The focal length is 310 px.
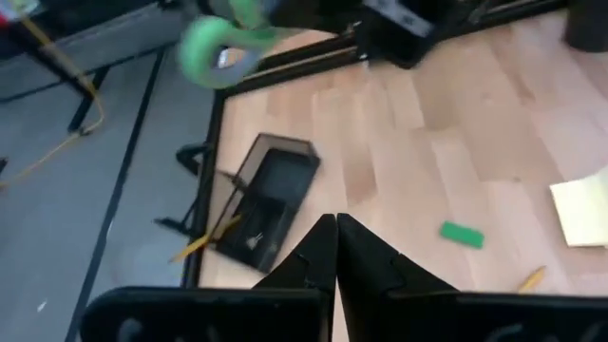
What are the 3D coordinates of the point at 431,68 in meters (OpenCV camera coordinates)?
(0.223, -0.187, 0.545)

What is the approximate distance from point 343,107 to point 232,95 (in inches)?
10.24

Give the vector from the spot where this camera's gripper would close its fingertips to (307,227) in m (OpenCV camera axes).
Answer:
(-0.009, 0.061, 0.353)

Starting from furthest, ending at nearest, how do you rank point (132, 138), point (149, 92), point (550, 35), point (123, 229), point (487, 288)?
point (149, 92) > point (132, 138) > point (123, 229) > point (550, 35) > point (487, 288)

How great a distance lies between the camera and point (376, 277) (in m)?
0.062

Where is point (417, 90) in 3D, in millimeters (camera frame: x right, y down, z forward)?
(191, -144, 530)

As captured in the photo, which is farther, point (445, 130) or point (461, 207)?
point (445, 130)

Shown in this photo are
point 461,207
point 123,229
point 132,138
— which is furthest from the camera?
point 132,138

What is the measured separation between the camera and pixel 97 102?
8.056 feet

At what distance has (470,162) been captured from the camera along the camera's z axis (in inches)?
17.25

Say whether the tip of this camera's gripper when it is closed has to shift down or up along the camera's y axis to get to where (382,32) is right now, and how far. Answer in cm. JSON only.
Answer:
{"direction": "up", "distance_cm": 12.3}

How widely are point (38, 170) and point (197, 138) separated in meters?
1.344

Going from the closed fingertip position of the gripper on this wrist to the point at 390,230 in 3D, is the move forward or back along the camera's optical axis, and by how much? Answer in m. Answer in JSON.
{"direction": "forward", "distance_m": 0.314}

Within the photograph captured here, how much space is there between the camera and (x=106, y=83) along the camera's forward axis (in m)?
2.567

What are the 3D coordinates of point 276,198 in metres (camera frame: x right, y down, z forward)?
(-0.044, 0.036, 0.458)

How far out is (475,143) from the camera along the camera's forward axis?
450 millimetres

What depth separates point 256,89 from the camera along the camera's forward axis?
0.659m

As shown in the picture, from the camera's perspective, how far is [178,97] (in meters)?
2.163

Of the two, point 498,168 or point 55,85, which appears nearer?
point 498,168

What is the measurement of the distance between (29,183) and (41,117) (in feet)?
2.499

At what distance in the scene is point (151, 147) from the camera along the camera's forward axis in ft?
6.463

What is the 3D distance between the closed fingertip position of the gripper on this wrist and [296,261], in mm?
44

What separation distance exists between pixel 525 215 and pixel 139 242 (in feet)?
5.633

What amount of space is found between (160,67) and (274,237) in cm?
246.5

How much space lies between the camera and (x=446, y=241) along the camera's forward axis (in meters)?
0.396

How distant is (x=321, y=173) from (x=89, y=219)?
1.870 metres

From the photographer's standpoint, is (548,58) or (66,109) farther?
(66,109)
